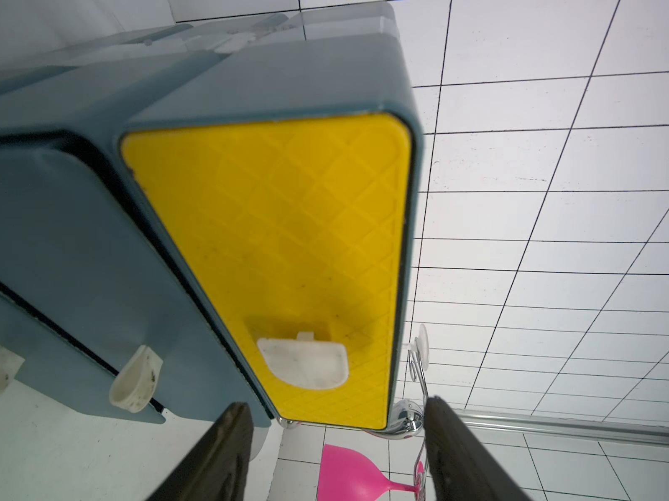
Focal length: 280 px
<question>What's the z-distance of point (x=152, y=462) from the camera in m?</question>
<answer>0.272 meters</answer>
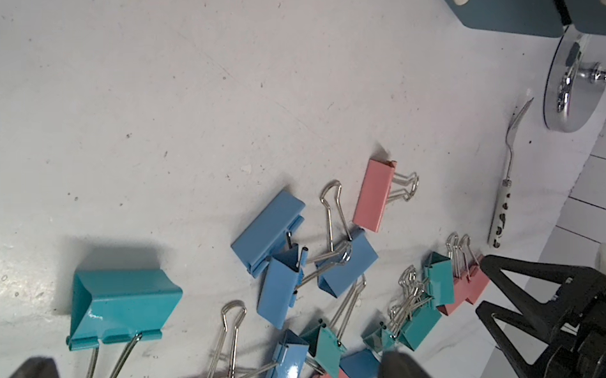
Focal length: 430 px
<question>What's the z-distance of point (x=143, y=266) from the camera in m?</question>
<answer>0.232 meters</answer>
